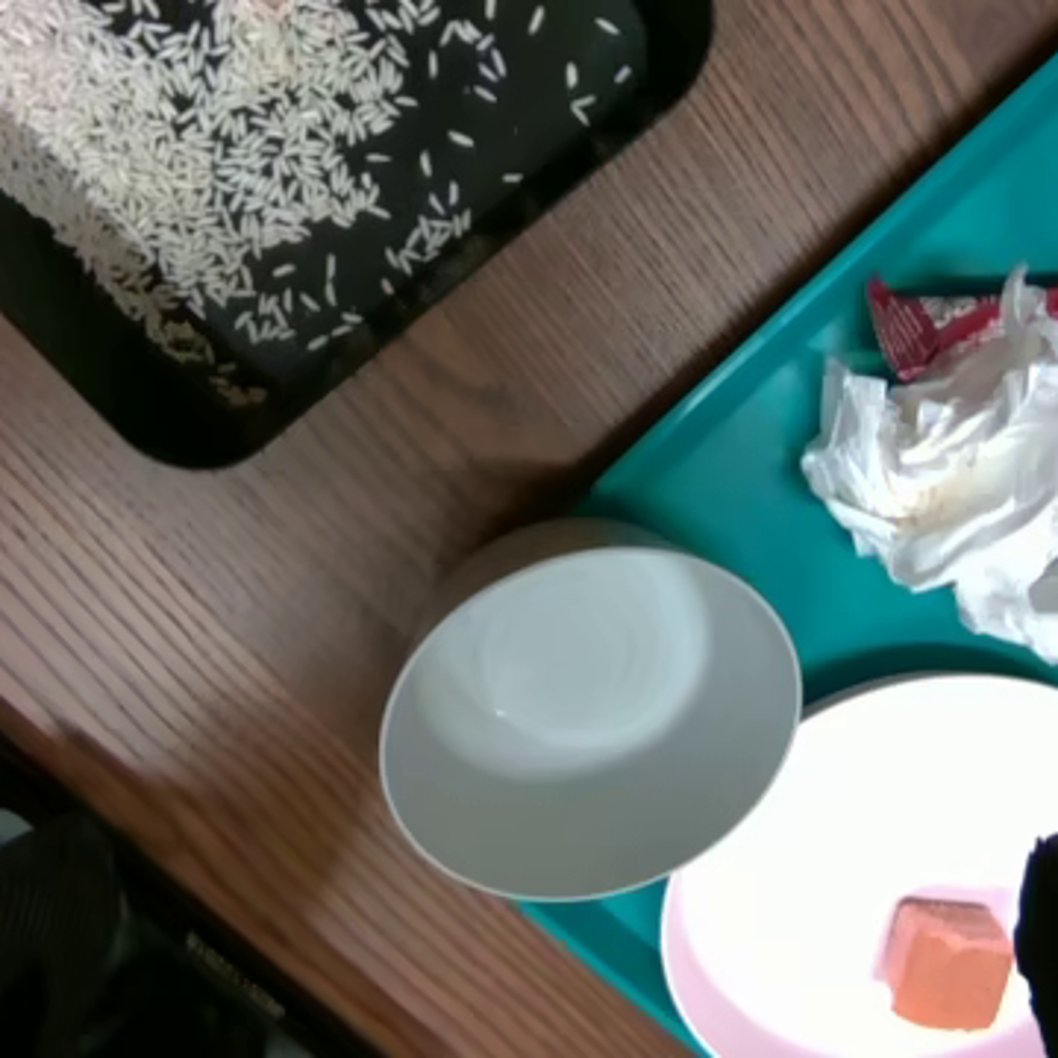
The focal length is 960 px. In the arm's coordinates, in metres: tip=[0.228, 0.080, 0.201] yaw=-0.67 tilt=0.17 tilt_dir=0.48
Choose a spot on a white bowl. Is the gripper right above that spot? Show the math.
White bowl: pixel (598, 695)
Going straight down, the gripper lands at: (518, 440)
Gap right in the picture ≈ 0.026 m
Gap up in the picture ≈ -0.084 m
Picture right, in the arm's axes = (cos(yaw), sin(yaw)) = (cos(-0.67), sin(-0.67)) = (0.784, -0.621)
Picture up, in the arm's axes = (-sin(yaw), cos(yaw)) = (0.621, 0.784)
Move = gap right × picture right + gap up × picture up = 0.026 × (0.784, -0.621) + (-0.084) × (0.621, 0.784) = (-0.032, -0.082) m
Goal = tip + move = (0.228, 0.080) + (-0.032, -0.082) = (0.196, -0.002) m
Length of the move = √((-0.032)² + (-0.082)²) = 0.088 m
Lined up (within 0.02 m)? 0.088 ≥ 0.02, so no
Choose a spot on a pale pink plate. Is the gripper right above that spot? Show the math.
Pale pink plate: pixel (950, 765)
Going straight down, the gripper lands at: (518, 440)
Gap right in the picture ≈ 0.150 m
Gap up in the picture ≈ -0.114 m
Picture right, in the arm's axes = (cos(yaw), sin(yaw)) = (cos(-0.67), sin(-0.67)) = (0.784, -0.621)
Picture up, in the arm's axes = (-sin(yaw), cos(yaw)) = (0.621, 0.784)
Move = gap right × picture right + gap up × picture up = 0.150 × (0.784, -0.621) + (-0.114) × (0.621, 0.784) = (0.047, -0.183) m
Goal = tip + move = (0.228, 0.080) + (0.047, -0.183) = (0.275, -0.103) m
Length of the move = √(0.047² + (-0.183)²) = 0.189 m
Lined up (within 0.02 m)? 0.189 ≥ 0.02, so no
